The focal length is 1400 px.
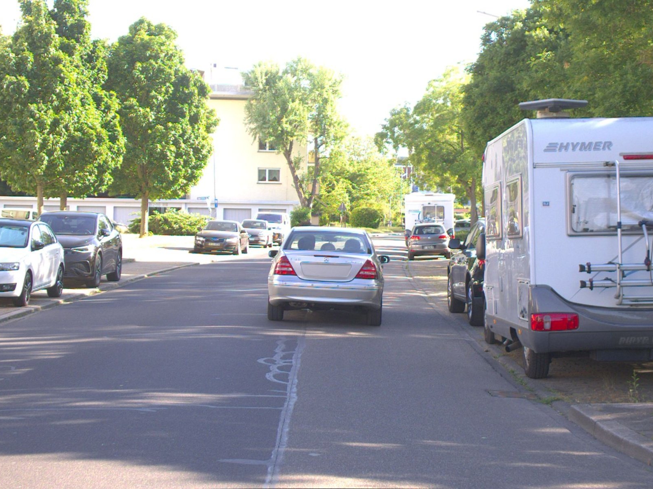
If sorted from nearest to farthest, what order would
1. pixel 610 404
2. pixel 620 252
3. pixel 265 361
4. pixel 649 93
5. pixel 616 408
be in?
pixel 616 408, pixel 610 404, pixel 620 252, pixel 265 361, pixel 649 93

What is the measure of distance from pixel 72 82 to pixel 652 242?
40.6 m

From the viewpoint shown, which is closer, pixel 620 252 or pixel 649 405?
pixel 649 405

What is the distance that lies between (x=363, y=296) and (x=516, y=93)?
24.2 meters

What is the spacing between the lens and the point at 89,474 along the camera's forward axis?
8103mm

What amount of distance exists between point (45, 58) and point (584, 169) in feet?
133

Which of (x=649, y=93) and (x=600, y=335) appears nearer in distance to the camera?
(x=600, y=335)

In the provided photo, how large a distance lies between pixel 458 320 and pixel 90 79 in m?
43.3

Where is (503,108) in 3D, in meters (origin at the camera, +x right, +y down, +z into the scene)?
(5.38, -4.11, 42.47)

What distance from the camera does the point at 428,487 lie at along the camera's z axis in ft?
26.9

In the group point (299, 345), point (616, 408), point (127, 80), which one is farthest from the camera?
point (127, 80)

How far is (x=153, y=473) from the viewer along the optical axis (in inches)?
326

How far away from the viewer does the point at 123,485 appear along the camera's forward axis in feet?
25.8

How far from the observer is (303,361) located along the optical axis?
49.3 ft

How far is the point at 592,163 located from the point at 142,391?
481 centimetres

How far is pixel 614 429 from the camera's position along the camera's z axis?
1058 centimetres

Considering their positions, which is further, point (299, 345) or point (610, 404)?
point (299, 345)

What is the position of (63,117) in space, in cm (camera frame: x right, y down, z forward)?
(-962, -461, 5111)

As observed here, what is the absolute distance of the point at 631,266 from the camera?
13067 millimetres

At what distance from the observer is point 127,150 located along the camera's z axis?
63.5 metres

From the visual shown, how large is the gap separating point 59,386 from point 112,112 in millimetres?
52041

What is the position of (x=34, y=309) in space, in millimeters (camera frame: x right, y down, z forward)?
(-4733, 1050, 22658)

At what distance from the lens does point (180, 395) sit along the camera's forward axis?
11.7 meters
